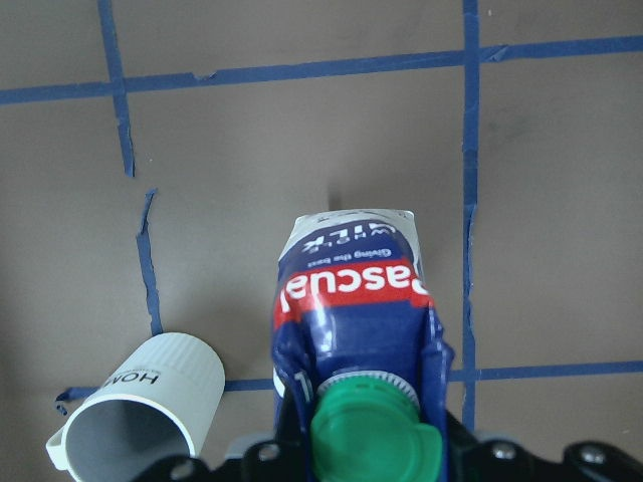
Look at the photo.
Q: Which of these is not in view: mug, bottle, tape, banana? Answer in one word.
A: Banana
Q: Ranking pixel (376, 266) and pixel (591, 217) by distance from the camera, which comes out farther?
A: pixel (591, 217)
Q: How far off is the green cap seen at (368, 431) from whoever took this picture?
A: ~5.0 inches
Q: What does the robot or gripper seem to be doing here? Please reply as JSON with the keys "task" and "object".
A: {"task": "gripping or handling a bottle above a taped surface", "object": "milk bottle"}
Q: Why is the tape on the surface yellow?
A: It's not yellow; the tape is blue.
